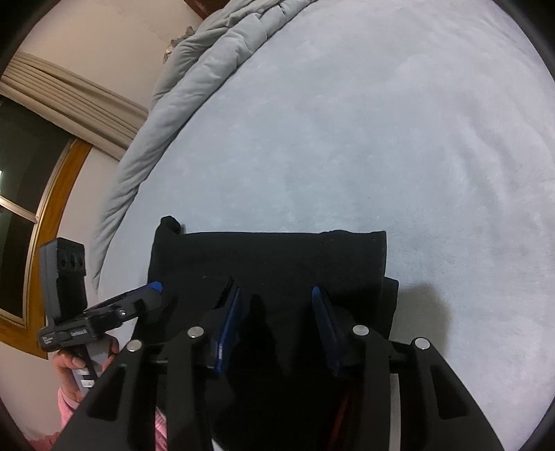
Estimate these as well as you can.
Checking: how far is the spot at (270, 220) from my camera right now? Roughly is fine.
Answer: 8 inches
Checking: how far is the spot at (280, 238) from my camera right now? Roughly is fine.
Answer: 7 inches
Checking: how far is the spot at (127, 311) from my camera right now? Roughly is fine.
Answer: 5 inches
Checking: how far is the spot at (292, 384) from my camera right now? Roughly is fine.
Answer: 5 inches
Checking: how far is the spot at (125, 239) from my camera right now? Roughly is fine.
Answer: 19 inches
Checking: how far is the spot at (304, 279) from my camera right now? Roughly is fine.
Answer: 6 inches
